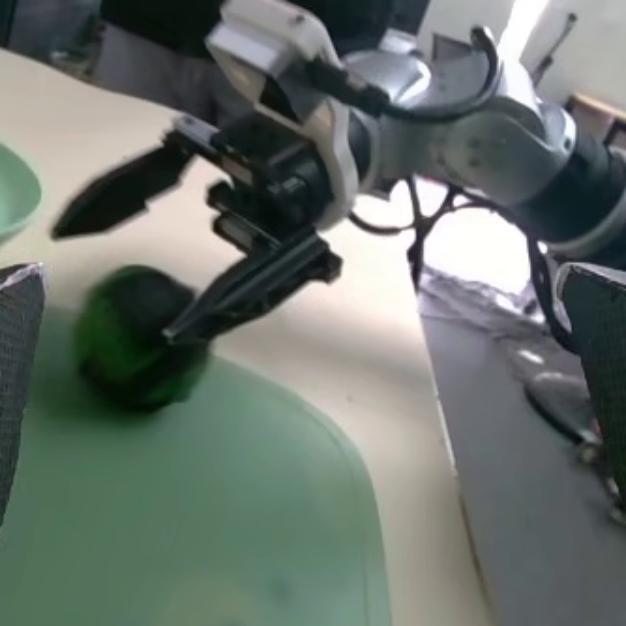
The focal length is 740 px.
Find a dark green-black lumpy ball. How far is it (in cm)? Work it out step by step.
Pixel: (130, 364)
Opposite edges: (112, 401), (172, 280)
Size in the image = sqrt((172 - 112)**2 + (401 - 280)**2) = 135 px
Physical size ~ 5.6 cm
Distance = focal length * physical size / size in the image = 740 * 5.6 / 135 = 30.7 cm
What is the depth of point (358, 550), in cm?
29.0
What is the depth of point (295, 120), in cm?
32.2
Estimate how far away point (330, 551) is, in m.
0.284
